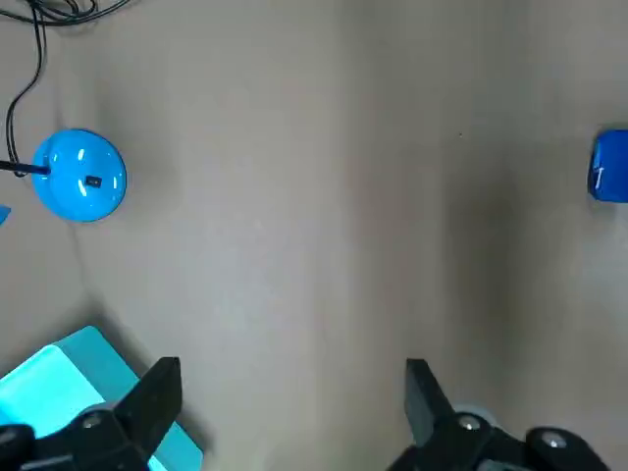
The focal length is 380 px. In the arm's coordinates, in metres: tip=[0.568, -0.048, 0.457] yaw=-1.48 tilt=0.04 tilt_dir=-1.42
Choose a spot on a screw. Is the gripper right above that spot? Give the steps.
Screw: at (552, 439)
Where the gripper would land: (303, 236)
Gap right in the image ≈ 0.061 m
Gap up in the image ≈ 0.012 m (as if seen from straight overhead; perspective puts the point's pixel below the landing spot)
Image right, in the arm's axes = (cos(yaw), sin(yaw)) = (cos(-1.48), sin(-1.48)) = (0.091, -0.996)
Image up, in the arm's axes = (-sin(yaw), cos(yaw)) = (0.996, 0.091)
Move = gap right × image right + gap up × image up = 0.061 × (0.091, -0.996) + 0.012 × (0.996, 0.091) = (0.018, -0.060) m
Goal = tip + move = (0.568, -0.048) + (0.018, -0.060) = (0.586, -0.108) m
Distance to move = √(0.018² + (-0.060)²) = 0.063 m
Lined up (within 0.02 m)? 0.063 ≥ 0.02, so no
